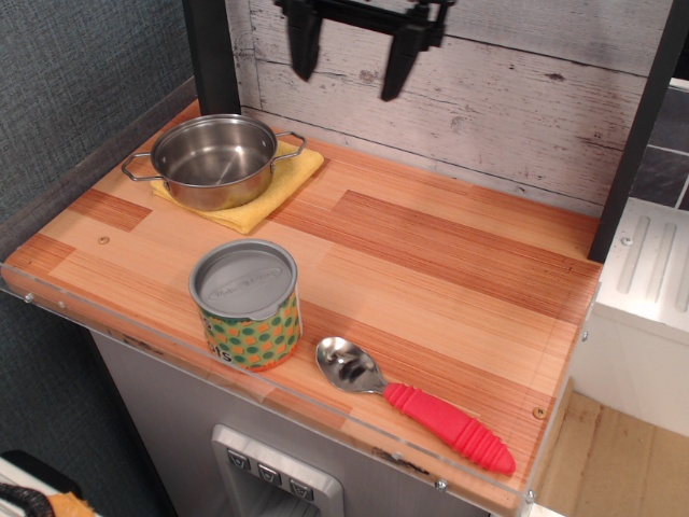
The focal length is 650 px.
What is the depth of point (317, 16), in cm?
37.5
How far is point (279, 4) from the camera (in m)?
0.381
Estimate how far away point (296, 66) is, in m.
0.397
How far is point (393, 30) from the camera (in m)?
0.377
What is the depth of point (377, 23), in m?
0.376
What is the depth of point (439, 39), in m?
0.374
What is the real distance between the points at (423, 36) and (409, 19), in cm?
1.3
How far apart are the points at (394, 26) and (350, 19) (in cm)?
2.6
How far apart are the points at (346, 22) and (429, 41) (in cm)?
4.9
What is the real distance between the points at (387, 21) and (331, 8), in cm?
3.3
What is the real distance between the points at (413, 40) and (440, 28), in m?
0.019
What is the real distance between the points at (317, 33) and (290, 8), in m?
0.025
